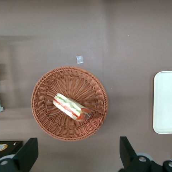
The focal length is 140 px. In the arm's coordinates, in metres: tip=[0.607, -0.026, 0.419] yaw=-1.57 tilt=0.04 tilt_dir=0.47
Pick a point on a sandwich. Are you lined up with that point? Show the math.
Sandwich: at (71, 107)
Where the gripper would land: (86, 87)
Error right in the image ≈ -0.053 m
Error up in the image ≈ -0.056 m
Image right, in the arm's axes = (cos(yaw), sin(yaw)) = (cos(-1.57), sin(-1.57)) = (0.001, -1.000)
Image up, in the arm's axes = (-sin(yaw), cos(yaw)) = (1.000, 0.001)
Move = error right × image right + error up × image up = -0.053 × (0.001, -1.000) + (-0.056) × (1.000, 0.001) = (-0.056, 0.053) m
Goal = tip + move = (0.607, -0.026) + (-0.056, 0.053) = (0.551, 0.027) m
Length of the move = √((-0.056)² + 0.053²) = 0.077 m
Lined up (within 0.02 m)? 0.077 ≥ 0.02, so no
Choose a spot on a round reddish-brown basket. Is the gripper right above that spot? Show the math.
Round reddish-brown basket: at (44, 118)
Where the gripper would land: (86, 87)
Error right in the image ≈ -0.174 m
Error up in the image ≈ -0.120 m
Image right, in the arm's axes = (cos(yaw), sin(yaw)) = (cos(-1.57), sin(-1.57)) = (0.001, -1.000)
Image up, in the arm's axes = (-sin(yaw), cos(yaw)) = (1.000, 0.001)
Move = error right × image right + error up × image up = -0.174 × (0.001, -1.000) + (-0.120) × (1.000, 0.001) = (-0.120, 0.174) m
Goal = tip + move = (0.607, -0.026) + (-0.120, 0.174) = (0.487, 0.148) m
Length of the move = √((-0.120)² + 0.174²) = 0.211 m
Lined up (within 0.02 m)? 0.211 ≥ 0.02, so no
